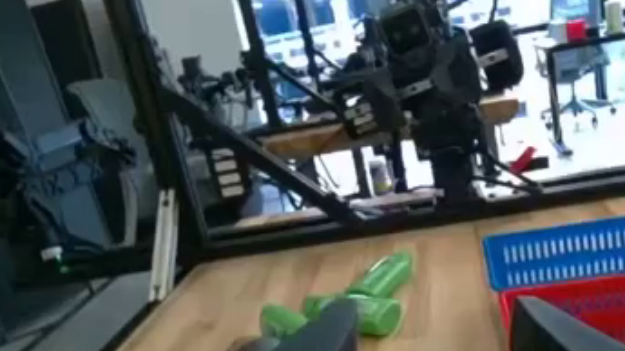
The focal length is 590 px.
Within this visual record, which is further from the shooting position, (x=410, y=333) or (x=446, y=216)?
(x=446, y=216)

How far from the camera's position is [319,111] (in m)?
2.246

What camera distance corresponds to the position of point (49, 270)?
880 mm

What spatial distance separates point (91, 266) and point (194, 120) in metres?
0.274

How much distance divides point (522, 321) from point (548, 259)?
444 mm

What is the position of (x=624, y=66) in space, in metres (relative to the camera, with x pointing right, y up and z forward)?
(2.257, 0.803, 4.085)

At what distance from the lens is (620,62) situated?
4088 millimetres

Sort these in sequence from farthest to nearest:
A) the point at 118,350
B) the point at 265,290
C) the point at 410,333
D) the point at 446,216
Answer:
the point at 446,216 > the point at 265,290 > the point at 118,350 > the point at 410,333

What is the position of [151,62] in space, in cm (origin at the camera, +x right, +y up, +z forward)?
(-19.2, 13.5, 76.2)

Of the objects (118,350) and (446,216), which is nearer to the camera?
(118,350)

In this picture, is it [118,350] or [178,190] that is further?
[178,190]

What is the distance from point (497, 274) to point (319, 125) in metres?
1.512

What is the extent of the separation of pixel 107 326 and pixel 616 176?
0.646m

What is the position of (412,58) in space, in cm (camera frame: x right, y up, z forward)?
(9.8, 11.3, 57.7)

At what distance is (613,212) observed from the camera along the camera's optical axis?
2.133 ft

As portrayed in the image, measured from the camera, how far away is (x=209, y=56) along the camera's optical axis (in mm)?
3181

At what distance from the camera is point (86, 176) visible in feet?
3.141

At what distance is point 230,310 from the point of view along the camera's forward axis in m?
0.635

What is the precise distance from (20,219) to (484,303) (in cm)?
65.7

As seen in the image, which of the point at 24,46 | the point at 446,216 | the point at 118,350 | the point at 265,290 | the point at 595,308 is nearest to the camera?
the point at 595,308

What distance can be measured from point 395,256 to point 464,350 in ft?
0.607

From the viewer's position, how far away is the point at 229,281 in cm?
72.4

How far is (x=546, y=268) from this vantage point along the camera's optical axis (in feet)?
1.637
